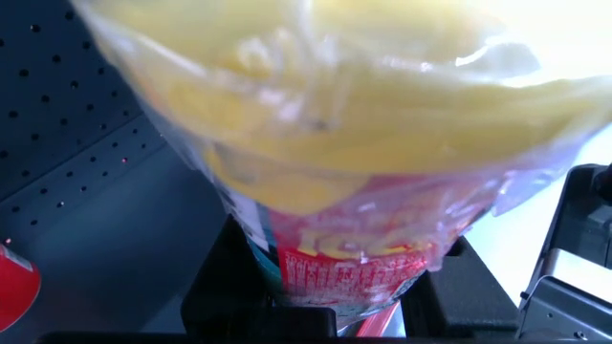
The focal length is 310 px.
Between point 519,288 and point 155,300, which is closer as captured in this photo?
point 155,300

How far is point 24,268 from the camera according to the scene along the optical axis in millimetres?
252

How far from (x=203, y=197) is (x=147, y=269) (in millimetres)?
92

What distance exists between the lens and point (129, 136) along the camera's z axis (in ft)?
1.074

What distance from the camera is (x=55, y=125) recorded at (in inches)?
10.52

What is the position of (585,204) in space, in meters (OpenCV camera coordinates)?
(0.437, 0.044, 0.482)

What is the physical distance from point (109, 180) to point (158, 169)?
0.163ft

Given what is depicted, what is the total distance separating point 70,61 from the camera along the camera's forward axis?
9.99 inches

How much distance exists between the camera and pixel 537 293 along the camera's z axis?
0.415 meters

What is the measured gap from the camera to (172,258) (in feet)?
1.005

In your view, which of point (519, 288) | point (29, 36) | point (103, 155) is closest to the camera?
point (29, 36)

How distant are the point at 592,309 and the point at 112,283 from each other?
55.0cm

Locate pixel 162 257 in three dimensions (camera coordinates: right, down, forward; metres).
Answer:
(-0.141, 0.080, 0.305)

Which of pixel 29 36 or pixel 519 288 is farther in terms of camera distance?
pixel 519 288

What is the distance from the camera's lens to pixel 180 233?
0.322 m

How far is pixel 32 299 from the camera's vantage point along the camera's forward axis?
0.849ft

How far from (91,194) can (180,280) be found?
0.437ft

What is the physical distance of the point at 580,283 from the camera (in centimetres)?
40.0

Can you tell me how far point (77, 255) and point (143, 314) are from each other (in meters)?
0.090

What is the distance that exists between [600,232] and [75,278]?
0.662m

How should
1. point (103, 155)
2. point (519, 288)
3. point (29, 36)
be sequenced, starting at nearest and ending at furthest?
point (29, 36) → point (103, 155) → point (519, 288)

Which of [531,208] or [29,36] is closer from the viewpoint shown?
[29,36]

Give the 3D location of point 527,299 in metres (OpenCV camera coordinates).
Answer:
(0.299, 0.167, 0.417)
